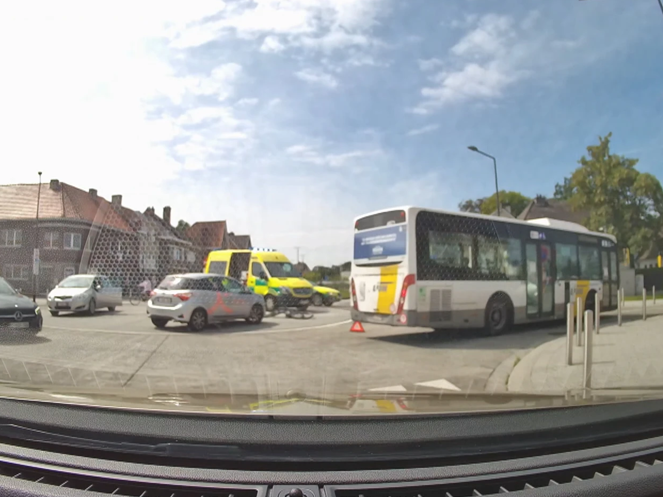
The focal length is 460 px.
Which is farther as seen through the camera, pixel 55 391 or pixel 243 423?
pixel 55 391

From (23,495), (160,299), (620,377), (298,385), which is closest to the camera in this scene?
(23,495)

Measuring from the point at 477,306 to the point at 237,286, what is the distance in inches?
182

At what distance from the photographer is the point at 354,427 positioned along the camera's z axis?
211 centimetres

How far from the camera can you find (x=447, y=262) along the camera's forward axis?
24.8 ft

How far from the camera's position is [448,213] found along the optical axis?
7.28m

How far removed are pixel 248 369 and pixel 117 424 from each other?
62.7 inches

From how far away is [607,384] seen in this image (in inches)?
180

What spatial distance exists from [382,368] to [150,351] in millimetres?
2385

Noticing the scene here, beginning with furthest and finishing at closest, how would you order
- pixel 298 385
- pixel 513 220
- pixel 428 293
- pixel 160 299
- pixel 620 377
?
1. pixel 428 293
2. pixel 513 220
3. pixel 620 377
4. pixel 160 299
5. pixel 298 385

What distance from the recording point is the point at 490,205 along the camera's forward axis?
4.93 m

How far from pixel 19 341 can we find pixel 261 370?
180 cm

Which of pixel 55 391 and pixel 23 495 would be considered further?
pixel 55 391

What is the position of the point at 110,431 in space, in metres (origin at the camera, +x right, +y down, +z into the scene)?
(-1.00, 0.82, 2.10)

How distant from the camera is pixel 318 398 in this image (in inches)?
102

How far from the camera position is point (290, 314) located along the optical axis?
6.87 metres

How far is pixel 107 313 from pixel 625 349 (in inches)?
238

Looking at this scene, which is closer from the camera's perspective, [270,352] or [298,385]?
[298,385]

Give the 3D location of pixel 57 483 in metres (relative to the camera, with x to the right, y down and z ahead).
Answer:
(-1.10, 0.95, 1.89)

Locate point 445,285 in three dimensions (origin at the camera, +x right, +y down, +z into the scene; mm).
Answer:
(1913, 603, 7647)

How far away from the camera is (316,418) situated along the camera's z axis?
2.15m

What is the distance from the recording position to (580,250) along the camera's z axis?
7.33m

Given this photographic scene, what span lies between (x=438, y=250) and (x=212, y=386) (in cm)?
515
